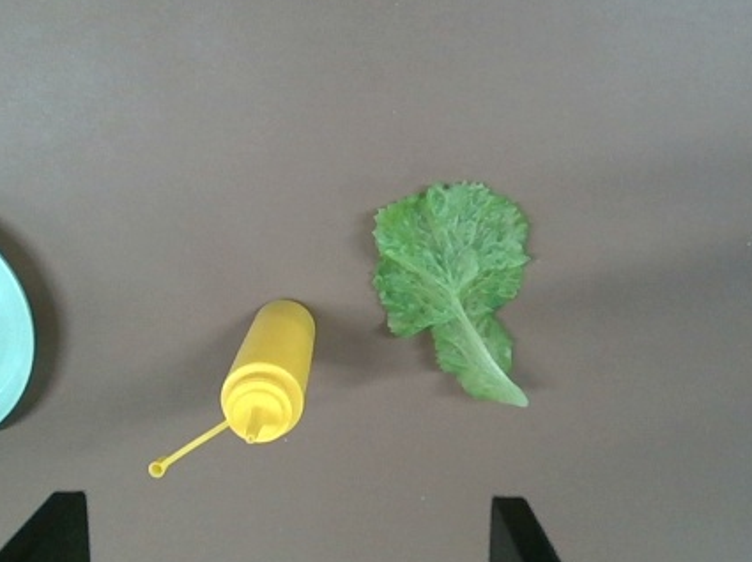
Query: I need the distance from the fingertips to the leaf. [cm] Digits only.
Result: 34.6
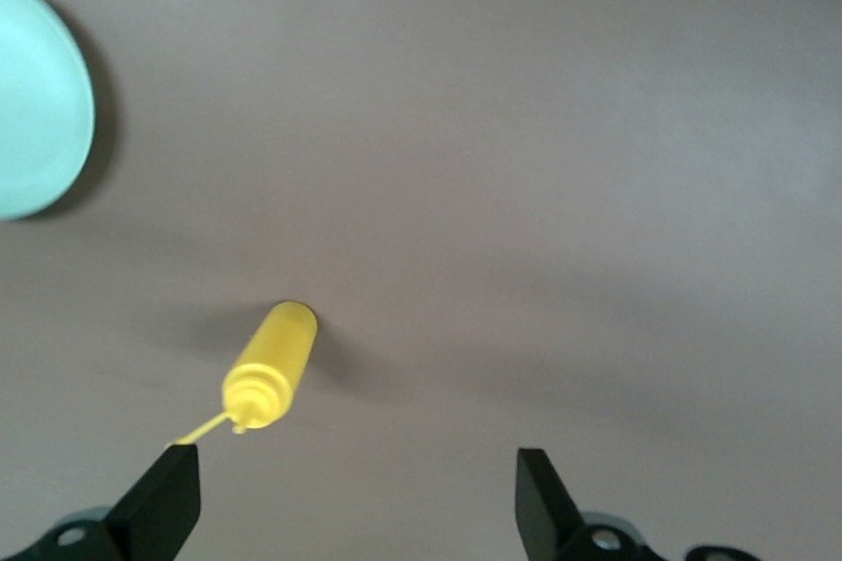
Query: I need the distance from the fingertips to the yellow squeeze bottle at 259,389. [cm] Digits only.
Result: 22.1
